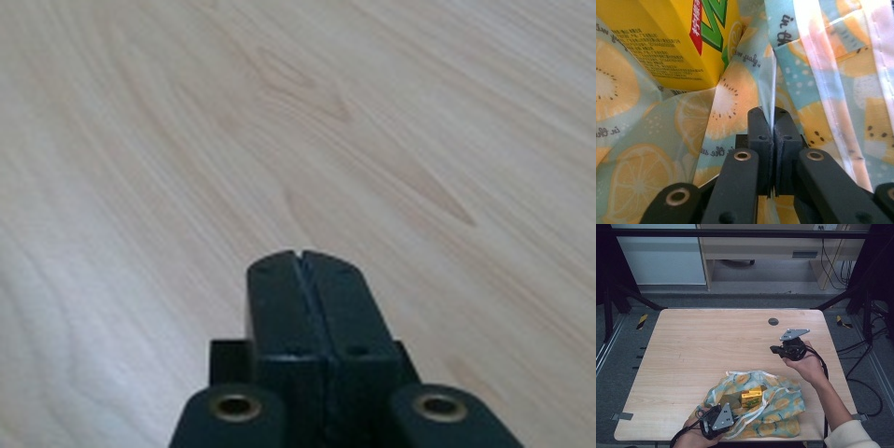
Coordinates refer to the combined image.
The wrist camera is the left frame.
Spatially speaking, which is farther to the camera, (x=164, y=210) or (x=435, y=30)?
(x=435, y=30)

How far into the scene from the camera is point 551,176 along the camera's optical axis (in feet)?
0.924

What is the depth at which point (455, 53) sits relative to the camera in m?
0.326

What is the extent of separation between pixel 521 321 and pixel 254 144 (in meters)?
0.128

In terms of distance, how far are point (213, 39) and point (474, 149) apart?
0.134 m

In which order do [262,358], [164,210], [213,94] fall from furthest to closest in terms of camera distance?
[213,94] > [164,210] > [262,358]

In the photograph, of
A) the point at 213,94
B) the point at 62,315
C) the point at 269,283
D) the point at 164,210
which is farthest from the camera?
the point at 213,94

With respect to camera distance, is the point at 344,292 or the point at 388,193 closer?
the point at 344,292

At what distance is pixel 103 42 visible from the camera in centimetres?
30.2

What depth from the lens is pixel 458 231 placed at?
257mm

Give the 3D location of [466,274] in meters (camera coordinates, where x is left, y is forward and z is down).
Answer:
(-0.063, 0.245, 0.020)

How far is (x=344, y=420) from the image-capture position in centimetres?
7.9

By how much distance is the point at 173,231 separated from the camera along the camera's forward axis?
0.787 feet

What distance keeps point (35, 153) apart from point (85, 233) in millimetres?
49

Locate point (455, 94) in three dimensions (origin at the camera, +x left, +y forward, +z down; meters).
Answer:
(-0.072, 0.307, -0.060)

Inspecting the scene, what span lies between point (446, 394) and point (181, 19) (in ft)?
0.931

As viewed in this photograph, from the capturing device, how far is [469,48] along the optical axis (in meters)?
0.330

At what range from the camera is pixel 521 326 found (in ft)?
0.766

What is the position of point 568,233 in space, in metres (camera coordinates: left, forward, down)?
(-0.108, 0.263, 0.005)

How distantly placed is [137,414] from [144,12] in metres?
0.209

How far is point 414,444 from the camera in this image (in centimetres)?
6.4

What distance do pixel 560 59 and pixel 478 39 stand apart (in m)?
0.041

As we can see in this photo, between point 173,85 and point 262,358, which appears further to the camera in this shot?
point 173,85
